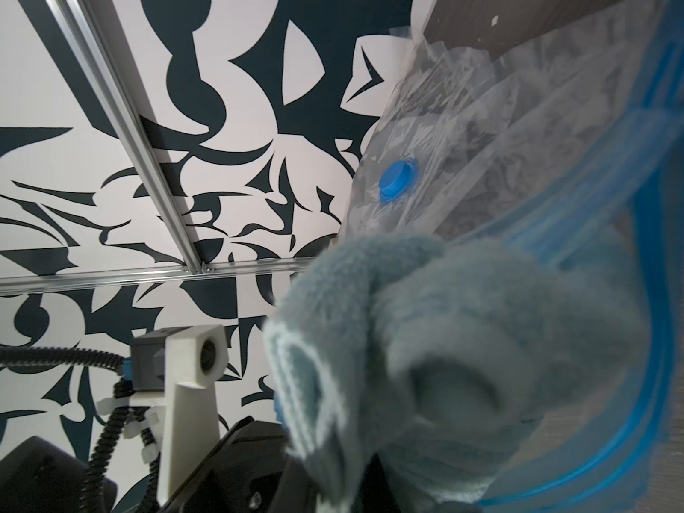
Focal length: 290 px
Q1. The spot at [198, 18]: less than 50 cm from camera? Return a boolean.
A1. True

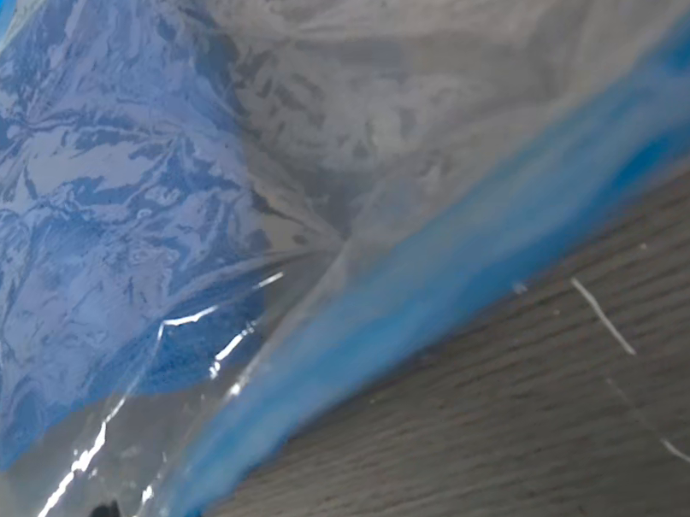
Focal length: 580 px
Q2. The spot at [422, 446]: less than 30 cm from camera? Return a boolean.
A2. True

